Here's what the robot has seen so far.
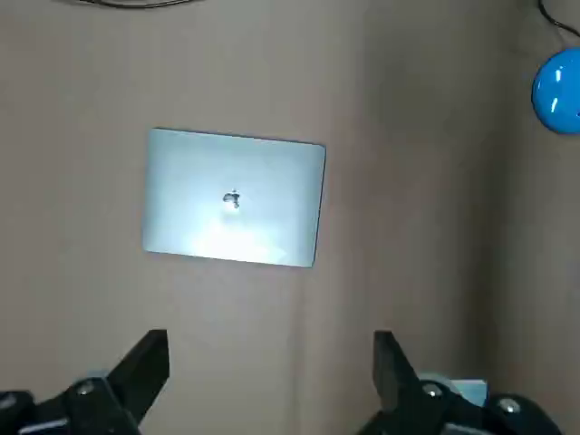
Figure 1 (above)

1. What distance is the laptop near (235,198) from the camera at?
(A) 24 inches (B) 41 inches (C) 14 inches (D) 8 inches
A
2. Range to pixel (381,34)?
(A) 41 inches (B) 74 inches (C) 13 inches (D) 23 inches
D
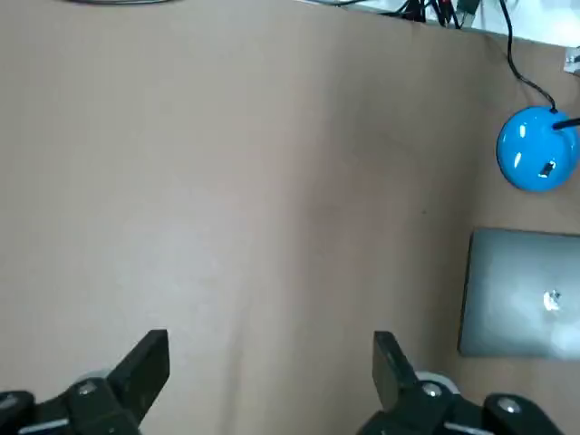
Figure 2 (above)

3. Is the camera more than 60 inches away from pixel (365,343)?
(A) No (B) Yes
A
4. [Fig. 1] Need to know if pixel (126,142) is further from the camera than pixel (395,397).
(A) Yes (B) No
A
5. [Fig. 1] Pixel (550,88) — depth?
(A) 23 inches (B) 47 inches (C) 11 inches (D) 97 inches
A
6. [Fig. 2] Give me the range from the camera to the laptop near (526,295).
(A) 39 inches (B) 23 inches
B
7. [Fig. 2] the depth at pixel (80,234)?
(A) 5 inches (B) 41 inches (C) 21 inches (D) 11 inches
C
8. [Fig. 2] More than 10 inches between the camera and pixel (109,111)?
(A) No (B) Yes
B
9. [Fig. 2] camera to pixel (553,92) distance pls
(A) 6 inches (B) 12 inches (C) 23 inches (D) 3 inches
C
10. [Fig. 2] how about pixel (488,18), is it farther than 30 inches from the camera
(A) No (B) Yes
A
